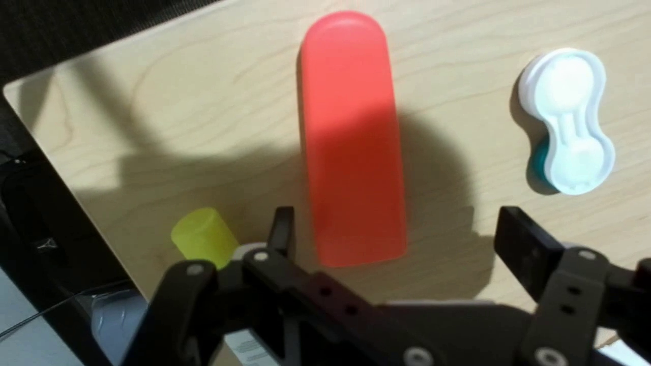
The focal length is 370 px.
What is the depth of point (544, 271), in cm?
12.7
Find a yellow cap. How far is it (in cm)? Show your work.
Location: (204, 239)
Endpoints: (184, 256), (226, 225)
Size in pixels = √((226 - 184)² + (256 - 225)²) = 52 px
Physical size ≈ 2.2 cm
Depth = focal length × physical size / size in pixels = 370 × 2.2 / 52 = 15.7 cm
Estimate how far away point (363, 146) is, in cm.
15.3
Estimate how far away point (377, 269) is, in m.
0.197
